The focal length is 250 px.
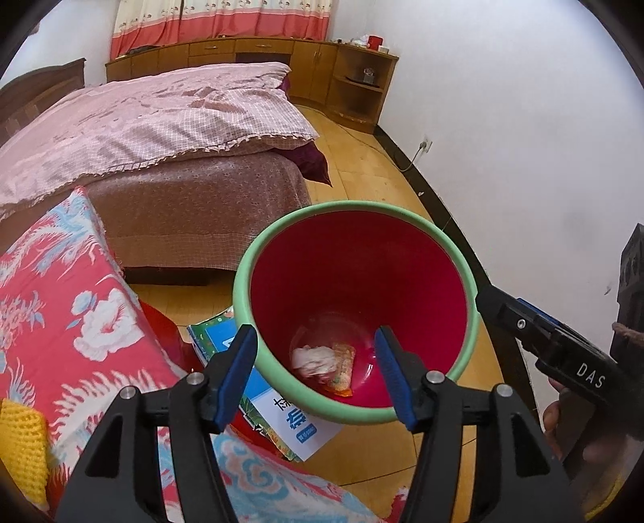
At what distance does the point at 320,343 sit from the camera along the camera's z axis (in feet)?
1.38

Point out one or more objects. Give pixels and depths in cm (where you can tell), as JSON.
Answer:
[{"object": "white wall", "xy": [523, 141]}, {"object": "bed", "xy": [161, 133], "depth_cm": 43.5}, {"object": "yellow mesh", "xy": [20, 443]}, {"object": "crumpled paper ball", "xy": [312, 359], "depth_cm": 36.9}, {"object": "book", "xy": [282, 419], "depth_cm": 33.7}, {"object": "yellow snack wrapper", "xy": [342, 368], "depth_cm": 37.1}]

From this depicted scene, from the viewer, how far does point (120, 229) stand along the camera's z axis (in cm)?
49.1

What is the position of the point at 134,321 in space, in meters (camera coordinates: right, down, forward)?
(-0.136, 0.041, 0.142)

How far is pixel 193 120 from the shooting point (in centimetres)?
45.0

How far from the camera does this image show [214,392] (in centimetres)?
6.8

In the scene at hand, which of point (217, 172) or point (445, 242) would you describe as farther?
point (217, 172)

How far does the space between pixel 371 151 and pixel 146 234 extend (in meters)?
1.68

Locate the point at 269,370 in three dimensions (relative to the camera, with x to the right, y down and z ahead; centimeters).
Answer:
(-3.4, 7.3, 15.9)

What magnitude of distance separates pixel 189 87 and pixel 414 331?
1240 mm

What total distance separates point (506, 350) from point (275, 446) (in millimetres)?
940

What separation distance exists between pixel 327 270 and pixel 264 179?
28.9cm

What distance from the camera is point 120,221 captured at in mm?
473

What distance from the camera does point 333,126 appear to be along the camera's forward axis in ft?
6.47

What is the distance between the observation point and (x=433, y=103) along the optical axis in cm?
114.7

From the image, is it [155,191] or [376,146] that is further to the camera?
[376,146]

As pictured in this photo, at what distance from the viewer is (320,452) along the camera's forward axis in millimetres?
507

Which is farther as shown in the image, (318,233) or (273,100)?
(273,100)
